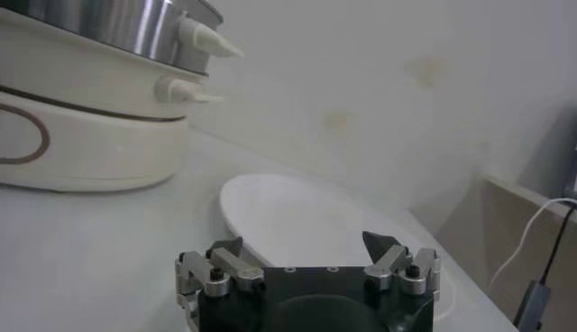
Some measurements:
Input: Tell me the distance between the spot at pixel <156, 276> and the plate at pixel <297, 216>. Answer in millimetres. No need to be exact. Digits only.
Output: 234
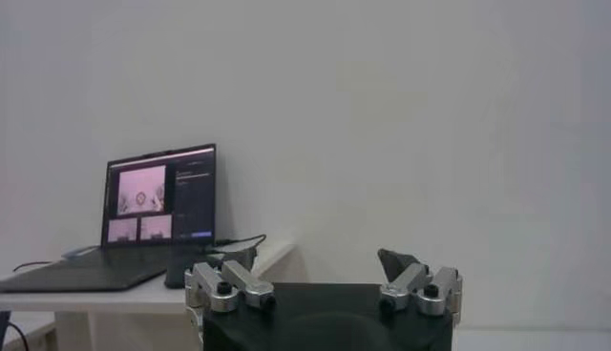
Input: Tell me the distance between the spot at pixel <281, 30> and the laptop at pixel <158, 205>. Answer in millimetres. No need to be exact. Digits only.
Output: 533
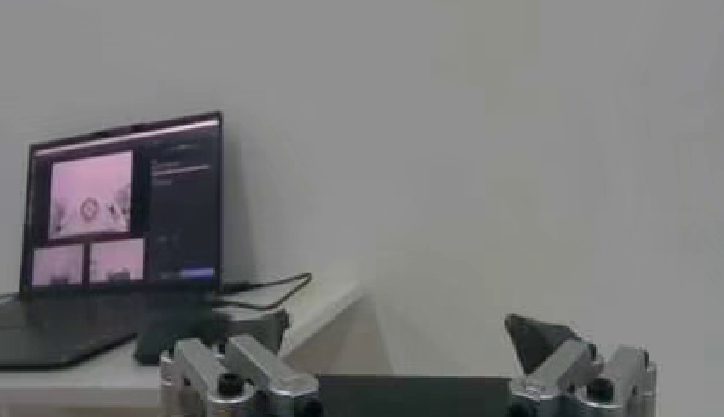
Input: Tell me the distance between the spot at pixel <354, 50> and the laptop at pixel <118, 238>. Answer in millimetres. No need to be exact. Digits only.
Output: 433
